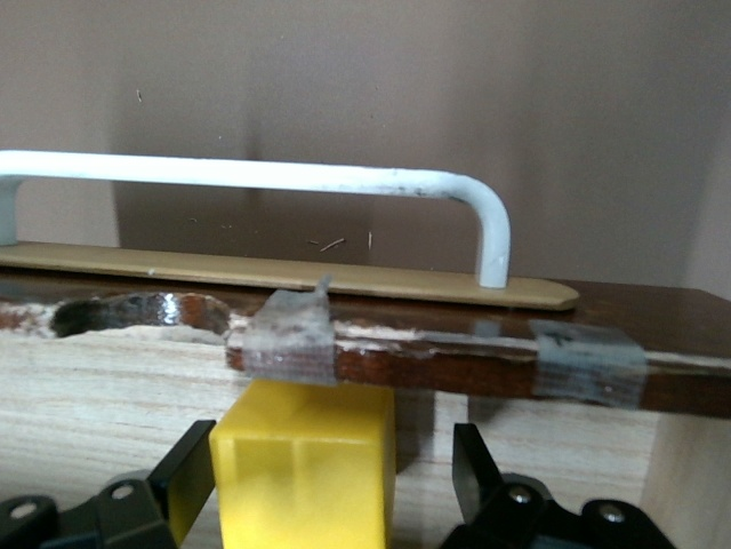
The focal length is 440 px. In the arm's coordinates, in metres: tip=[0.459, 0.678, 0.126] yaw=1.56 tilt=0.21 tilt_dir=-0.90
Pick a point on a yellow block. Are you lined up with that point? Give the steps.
Yellow block: pixel (303, 452)
Going straight down, the gripper lands at: (339, 437)
Gap right in the image: about -0.001 m
Gap up in the image: about 0.020 m (measured in the arm's xy plane; from this camera angle, the point appears below the landing spot)
Image right, in the arm's axes = (cos(yaw), sin(yaw)) = (cos(1.56), sin(1.56)) = (0.011, 1.000)
Image up, in the arm's axes = (-sin(yaw), cos(yaw)) = (-1.000, 0.011)
Move = gap right * image right + gap up * image up = -0.001 * (0.011, 1.000) + 0.020 * (-1.000, 0.011) = (-0.020, -0.001) m
Goal = tip + move = (0.459, 0.678) + (-0.020, -0.001) = (0.439, 0.677) m
Distance to move = sqrt((-0.020)^2 + (-0.001)^2) = 0.02002 m
Lined up (within 0.02 m)? 0.02002 >= 0.02, so no
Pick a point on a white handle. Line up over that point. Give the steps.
White handle: pixel (18, 165)
Going straight down, the gripper lands at: (339, 437)
Gap right in the image: about -0.088 m
Gap up in the image: about 0.099 m
Image right, in the arm's axes = (cos(yaw), sin(yaw)) = (cos(1.56), sin(1.56)) = (0.011, 1.000)
Image up, in the arm's axes = (-sin(yaw), cos(yaw)) = (-1.000, 0.011)
Move = gap right * image right + gap up * image up = -0.088 * (0.011, 1.000) + 0.099 * (-1.000, 0.011) = (-0.100, -0.087) m
Goal = tip + move = (0.459, 0.678) + (-0.100, -0.087) = (0.359, 0.591) m
Distance to move = sqrt((-0.100)^2 + (-0.087)^2) = 0.133 m
Already lined up (within 0.02 m)? 0.133 >= 0.02, so no
